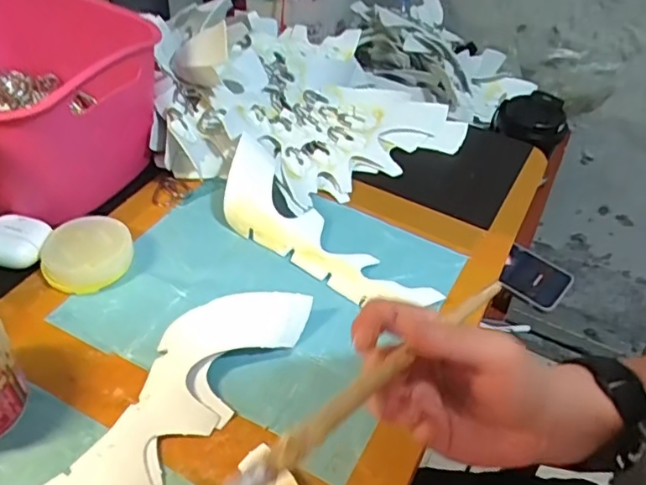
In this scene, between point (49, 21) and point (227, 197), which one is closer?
point (227, 197)

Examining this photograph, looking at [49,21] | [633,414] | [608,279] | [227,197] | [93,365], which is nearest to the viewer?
[633,414]

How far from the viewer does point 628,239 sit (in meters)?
1.187

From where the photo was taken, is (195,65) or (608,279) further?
(608,279)

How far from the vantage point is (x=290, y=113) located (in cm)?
62.3

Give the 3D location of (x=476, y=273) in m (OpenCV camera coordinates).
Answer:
(0.134, 0.027, 0.509)

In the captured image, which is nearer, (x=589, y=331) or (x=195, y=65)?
(x=195, y=65)

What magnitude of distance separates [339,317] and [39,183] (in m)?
0.255

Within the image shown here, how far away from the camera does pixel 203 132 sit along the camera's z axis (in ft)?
1.794

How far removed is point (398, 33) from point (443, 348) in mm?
677

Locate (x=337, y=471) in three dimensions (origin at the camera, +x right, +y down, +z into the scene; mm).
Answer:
(9, 145, 371)

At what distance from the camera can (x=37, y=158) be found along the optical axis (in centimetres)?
43.6

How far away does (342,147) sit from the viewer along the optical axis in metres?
0.603

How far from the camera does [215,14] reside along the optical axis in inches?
23.03

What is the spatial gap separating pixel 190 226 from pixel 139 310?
100mm

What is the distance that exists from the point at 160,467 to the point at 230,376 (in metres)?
0.072

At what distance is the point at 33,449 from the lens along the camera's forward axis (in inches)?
14.06

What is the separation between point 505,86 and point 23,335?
0.805 meters

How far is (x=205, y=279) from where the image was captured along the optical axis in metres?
0.466

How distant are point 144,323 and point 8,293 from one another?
4.39 inches

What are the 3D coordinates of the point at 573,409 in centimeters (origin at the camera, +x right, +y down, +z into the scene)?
(13.5, 8.9, 31.5)

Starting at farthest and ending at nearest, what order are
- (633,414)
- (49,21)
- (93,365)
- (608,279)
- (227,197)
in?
(608,279)
(49,21)
(227,197)
(93,365)
(633,414)

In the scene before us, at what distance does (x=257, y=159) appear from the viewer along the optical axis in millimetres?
525
